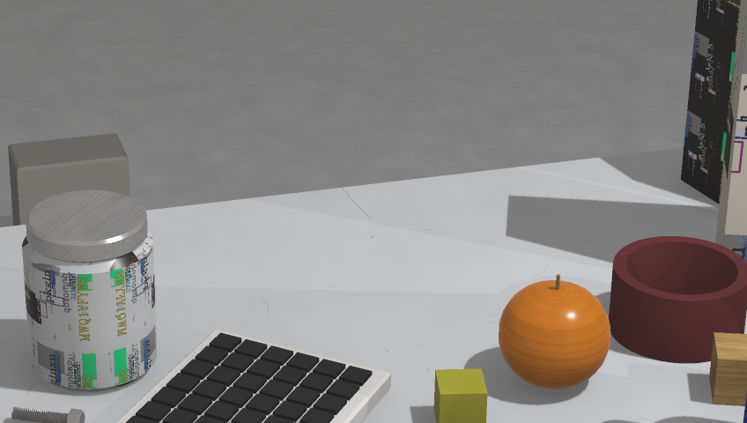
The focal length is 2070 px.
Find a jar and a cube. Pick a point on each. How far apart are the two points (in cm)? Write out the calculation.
Jar: pixel (90, 290), depth ≈ 130.2 cm
Cube: pixel (460, 396), depth ≈ 129.3 cm
Gap in the image plane ≈ 24.1 cm
Depth gap = 130.2 − 129.3 = 0.9 cm
Straight-line distance = √(gap in the image plane² + depth gap²) = √(24.1² + 0.9²) = 24.1 cm
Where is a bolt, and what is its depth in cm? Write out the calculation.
Location: (48, 416)
Opposite edges: (11, 414), (84, 415)
Apparent span = √((84 − 11)² + (415 − 414)²) = 73 px
True span ≈ 4.8 cm
Distance = focal length × true span / apparent span = 2070 × 4.8 / 73 = 136.1 cm
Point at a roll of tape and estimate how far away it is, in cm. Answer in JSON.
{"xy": [674, 315], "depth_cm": 137.3}
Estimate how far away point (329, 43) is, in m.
3.968
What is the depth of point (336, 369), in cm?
134.0
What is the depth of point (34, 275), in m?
1.311
